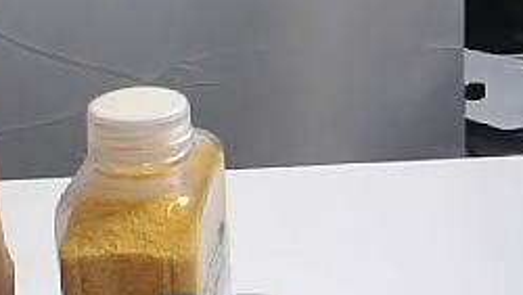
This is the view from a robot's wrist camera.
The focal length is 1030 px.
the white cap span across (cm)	3.9
